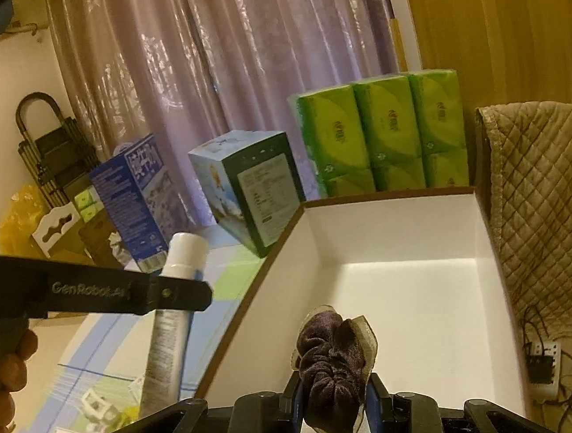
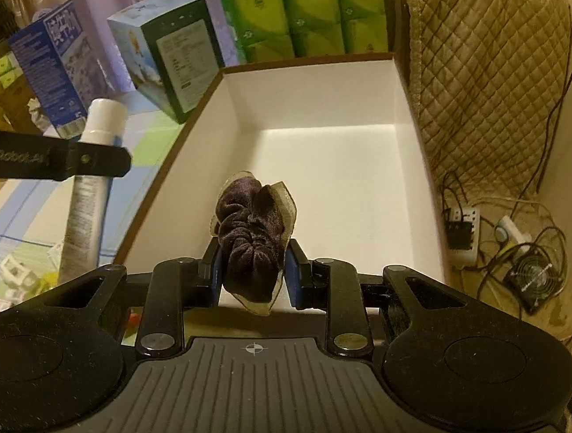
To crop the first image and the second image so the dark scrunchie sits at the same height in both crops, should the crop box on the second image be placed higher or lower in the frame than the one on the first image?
higher

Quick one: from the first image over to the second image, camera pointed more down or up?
down

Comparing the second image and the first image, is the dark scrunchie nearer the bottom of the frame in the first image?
yes

